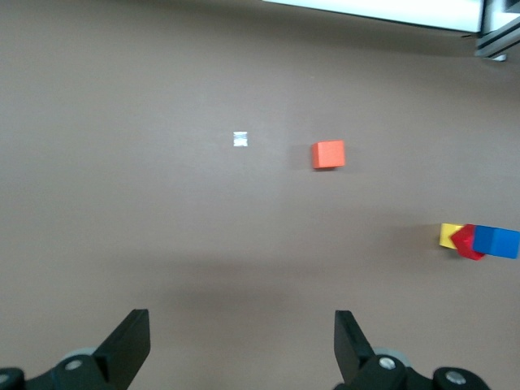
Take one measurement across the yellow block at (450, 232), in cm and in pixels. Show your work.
Real size ~ 4.9 cm
Edge pixels: (448, 247), (452, 224)
Size in the image = sqrt((452 - 448)**2 + (247 - 224)**2) = 23 px
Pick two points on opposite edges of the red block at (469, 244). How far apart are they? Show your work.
Real size ~ 6.6 cm
Edge pixels: (461, 228), (477, 260)
Size in the image = sqrt((477 - 461)**2 + (260 - 228)**2) = 36 px
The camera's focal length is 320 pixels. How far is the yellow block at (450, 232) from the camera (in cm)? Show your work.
Distance from the camera = focal length * real size / size in the image = 320 * 4.9 / 23 = 68.2 cm
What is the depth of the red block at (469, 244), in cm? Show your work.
Distance from the camera = focal length * real size / size in the image = 320 * 6.6 / 36 = 58.7 cm
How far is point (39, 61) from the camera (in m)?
0.590
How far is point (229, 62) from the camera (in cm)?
62.5
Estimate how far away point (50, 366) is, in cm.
61.7
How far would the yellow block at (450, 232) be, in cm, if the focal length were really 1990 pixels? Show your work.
Distance from the camera = focal length * real size / size in the image = 1990 * 4.9 / 23 = 424.0 cm
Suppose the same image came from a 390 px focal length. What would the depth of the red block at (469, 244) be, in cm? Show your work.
Distance from the camera = focal length * real size / size in the image = 390 * 6.6 / 36 = 71.5 cm
